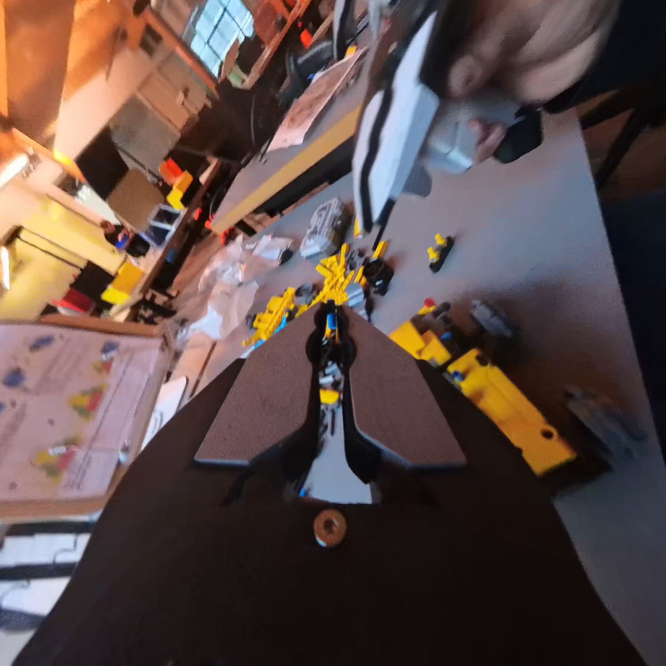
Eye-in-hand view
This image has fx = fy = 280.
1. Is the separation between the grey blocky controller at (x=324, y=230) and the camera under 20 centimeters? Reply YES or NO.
NO
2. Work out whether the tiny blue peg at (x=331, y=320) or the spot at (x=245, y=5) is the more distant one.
That's the spot at (x=245, y=5).
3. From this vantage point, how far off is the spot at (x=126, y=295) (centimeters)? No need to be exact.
Approximately 173 centimeters.
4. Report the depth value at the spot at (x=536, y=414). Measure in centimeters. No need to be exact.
I'd say 14 centimeters.
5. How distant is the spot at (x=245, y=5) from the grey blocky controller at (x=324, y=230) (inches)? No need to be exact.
Estimated: 284 inches.
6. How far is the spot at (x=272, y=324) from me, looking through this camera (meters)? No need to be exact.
It's roughly 0.42 meters from the lens.
